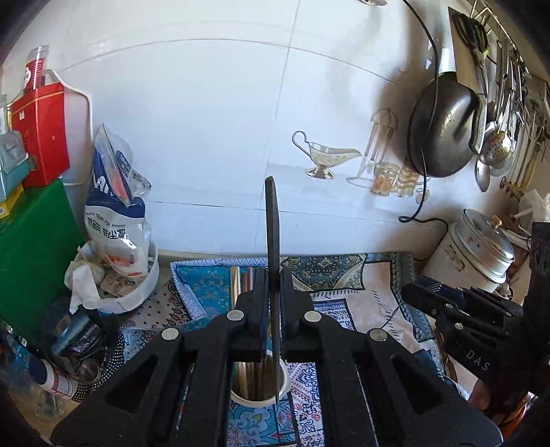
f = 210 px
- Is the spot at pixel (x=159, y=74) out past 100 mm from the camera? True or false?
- True
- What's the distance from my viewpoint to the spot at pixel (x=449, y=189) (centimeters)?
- Around 42.3 cm
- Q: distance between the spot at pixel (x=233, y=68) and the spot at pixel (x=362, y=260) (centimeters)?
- Around 50.9 cm
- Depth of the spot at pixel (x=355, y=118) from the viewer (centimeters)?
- Around 31.3 cm
